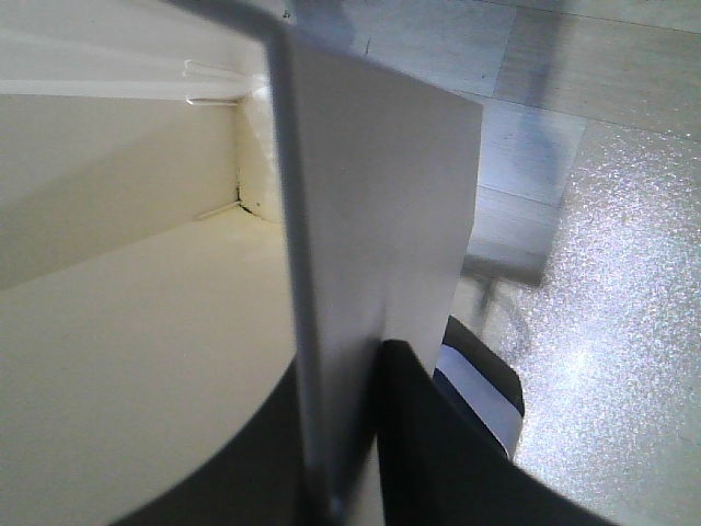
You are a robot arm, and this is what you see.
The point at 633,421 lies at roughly 752 millimetres from the camera.
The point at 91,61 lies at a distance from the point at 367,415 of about 283 millimetres.
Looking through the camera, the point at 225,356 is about 321 millimetres away.
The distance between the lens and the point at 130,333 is 329 millimetres.
